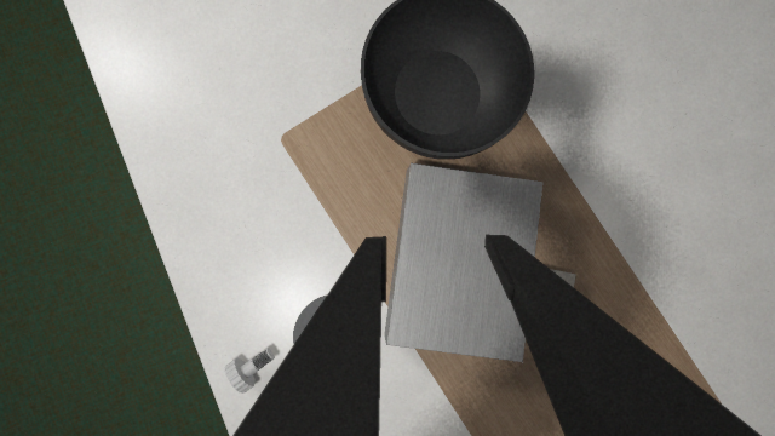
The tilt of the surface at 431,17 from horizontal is 60 degrees.
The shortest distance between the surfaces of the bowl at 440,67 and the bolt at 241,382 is 28 centimetres.
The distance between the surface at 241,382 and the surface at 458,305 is 25 centimetres.
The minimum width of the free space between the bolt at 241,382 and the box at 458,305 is 13 centimetres.
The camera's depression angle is 85 degrees.
